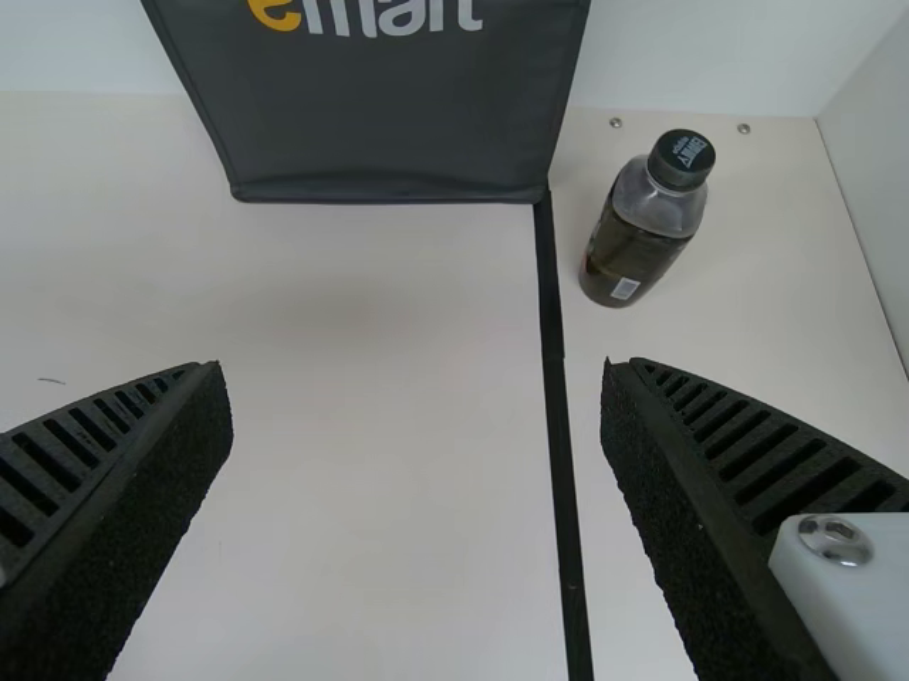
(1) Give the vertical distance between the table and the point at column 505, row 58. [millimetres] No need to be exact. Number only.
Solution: 161
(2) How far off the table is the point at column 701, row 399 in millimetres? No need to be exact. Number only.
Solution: 339
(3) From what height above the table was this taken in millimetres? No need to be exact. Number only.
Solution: 429
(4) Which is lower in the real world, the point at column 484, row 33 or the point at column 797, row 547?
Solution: point at column 484, row 33
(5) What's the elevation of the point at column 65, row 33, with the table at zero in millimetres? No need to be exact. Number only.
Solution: 67
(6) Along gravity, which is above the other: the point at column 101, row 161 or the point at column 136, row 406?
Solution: point at column 136, row 406
